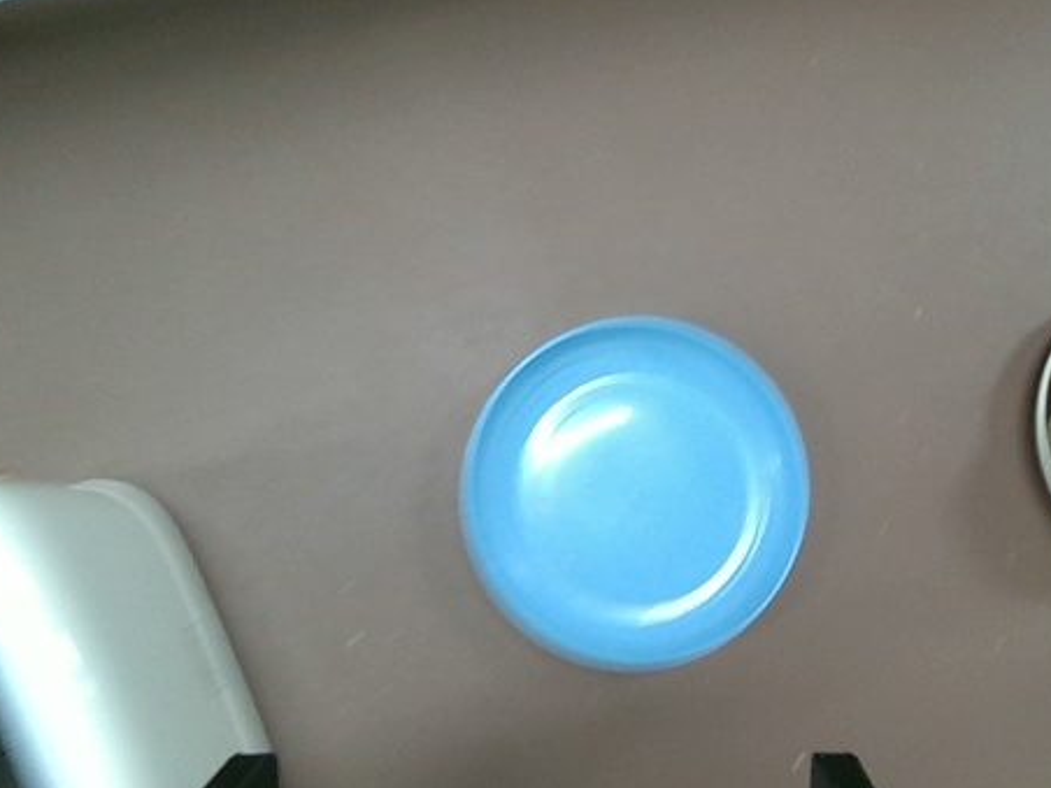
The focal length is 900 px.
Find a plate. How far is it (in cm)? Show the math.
Pixel: (635, 468)
Edge pixels: (510, 619), (760, 369)
Apparent size = √((760 − 510)² + (619 − 369)²) = 354 px
True size ≈ 20.5 cm
Distance from the camera = focal length × true size ÷ apparent size = 900 × 20.5 ÷ 354 = 52.1 cm
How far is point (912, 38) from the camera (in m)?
0.591
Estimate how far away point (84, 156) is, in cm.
51.7
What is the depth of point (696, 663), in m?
0.536
